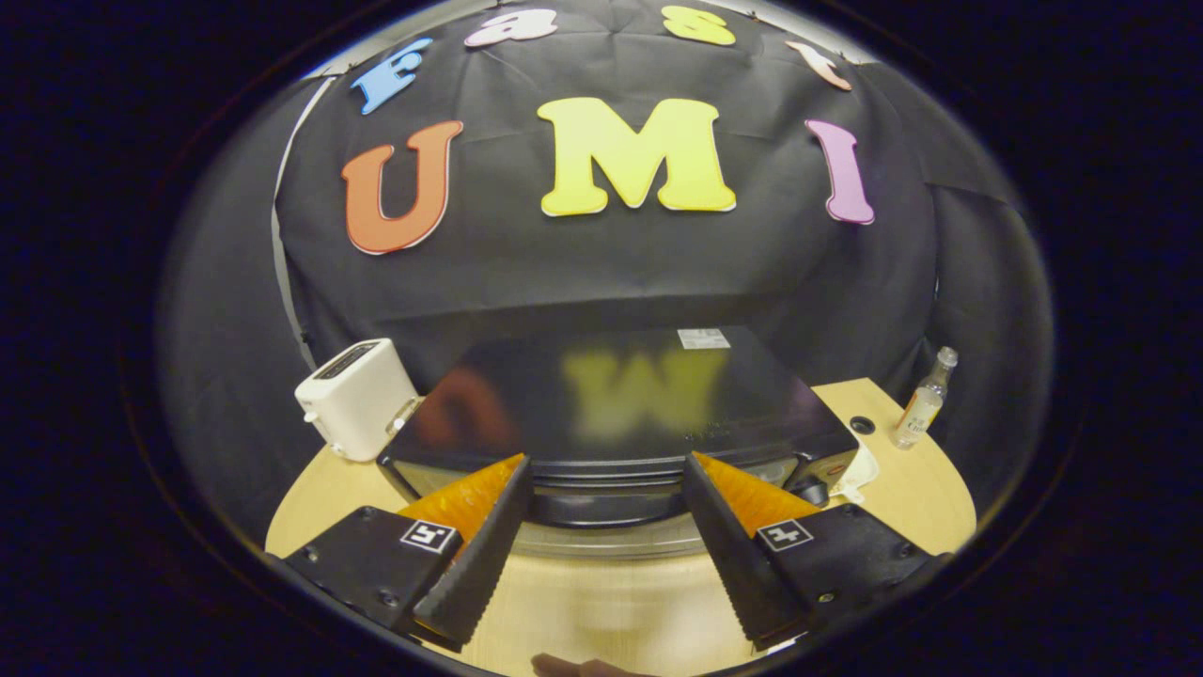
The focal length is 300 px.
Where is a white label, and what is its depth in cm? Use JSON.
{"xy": [702, 338], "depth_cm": 30.1}
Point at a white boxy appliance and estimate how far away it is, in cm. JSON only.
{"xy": [354, 396], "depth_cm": 32.7}
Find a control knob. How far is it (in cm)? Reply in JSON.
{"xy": [809, 489], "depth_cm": 14.6}
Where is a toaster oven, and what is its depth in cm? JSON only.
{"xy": [620, 415], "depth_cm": 19.1}
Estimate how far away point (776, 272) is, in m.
0.50
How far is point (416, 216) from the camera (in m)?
0.43
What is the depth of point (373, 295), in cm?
48.0
